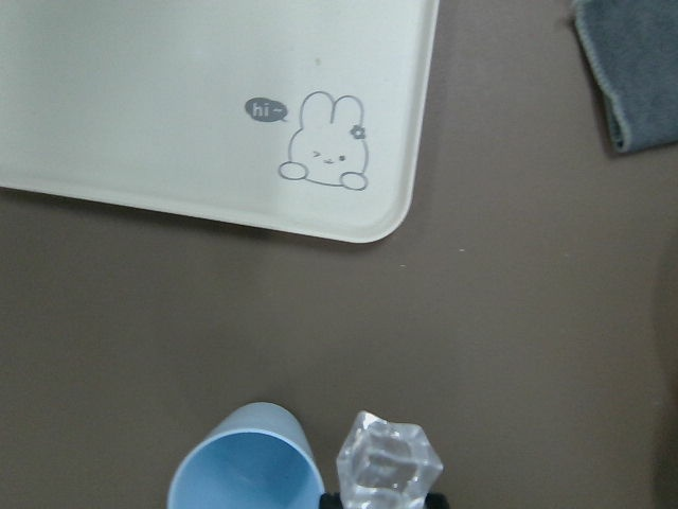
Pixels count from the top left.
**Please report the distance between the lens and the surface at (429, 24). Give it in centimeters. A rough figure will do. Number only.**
33

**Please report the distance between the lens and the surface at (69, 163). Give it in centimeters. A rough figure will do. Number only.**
32

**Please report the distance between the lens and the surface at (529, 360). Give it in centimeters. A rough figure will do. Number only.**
34

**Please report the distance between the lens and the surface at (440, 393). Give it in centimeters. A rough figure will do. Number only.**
33

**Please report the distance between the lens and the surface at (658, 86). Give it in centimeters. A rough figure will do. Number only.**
34

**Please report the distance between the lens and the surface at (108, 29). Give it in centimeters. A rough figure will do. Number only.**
32

